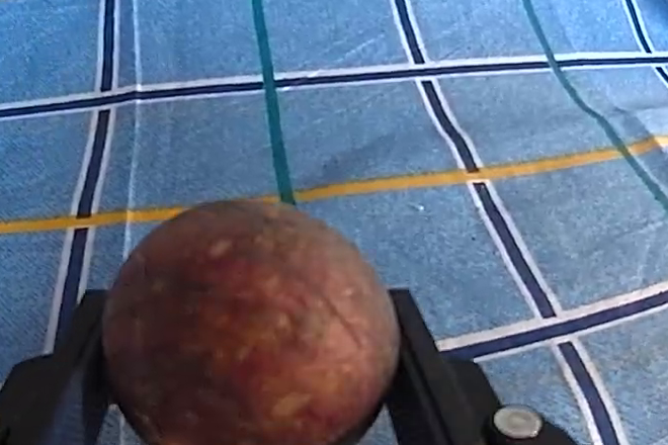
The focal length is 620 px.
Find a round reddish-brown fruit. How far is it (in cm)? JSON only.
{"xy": [247, 346], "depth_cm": 8.1}
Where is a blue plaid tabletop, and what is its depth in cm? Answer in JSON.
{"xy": [363, 103], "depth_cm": 28.4}
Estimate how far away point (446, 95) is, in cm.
28.7
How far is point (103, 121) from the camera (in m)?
0.280
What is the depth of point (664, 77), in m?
0.299
